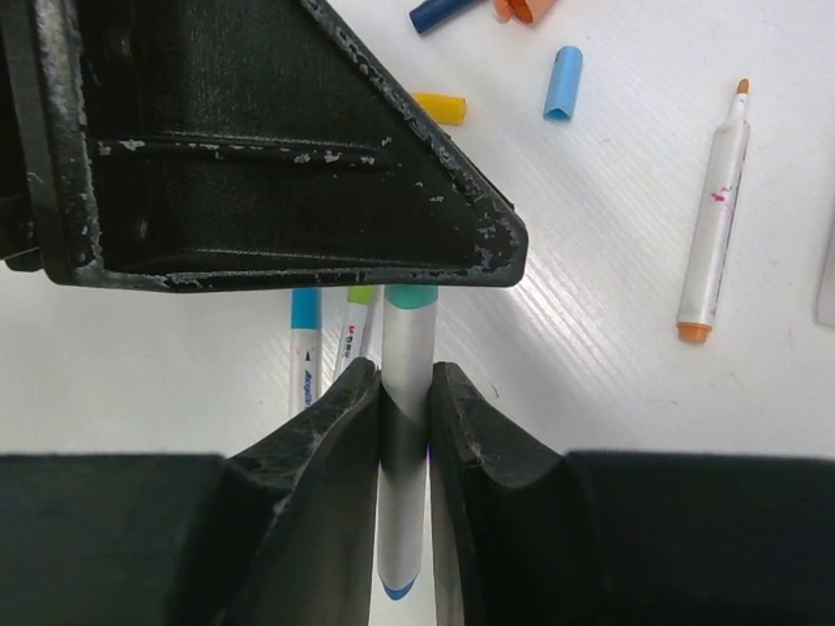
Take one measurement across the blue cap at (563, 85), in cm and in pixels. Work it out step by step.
Actual span ≈ 3.1 cm
Opposite edges: (557, 118), (571, 46)
Span in pixels = √((571 − 557)² + (118 − 46)²) = 73 px
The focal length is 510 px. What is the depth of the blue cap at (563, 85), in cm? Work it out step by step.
Distance from the camera = focal length × actual span ÷ span in pixels = 510 × 3.1 ÷ 73 = 21.7 cm
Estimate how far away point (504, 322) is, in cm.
23.1
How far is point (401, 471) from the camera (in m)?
0.134
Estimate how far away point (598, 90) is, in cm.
23.1
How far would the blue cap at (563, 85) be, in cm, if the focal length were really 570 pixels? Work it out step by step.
Distance from the camera = focal length × actual span ÷ span in pixels = 570 × 3.1 ÷ 73 = 24.2 cm
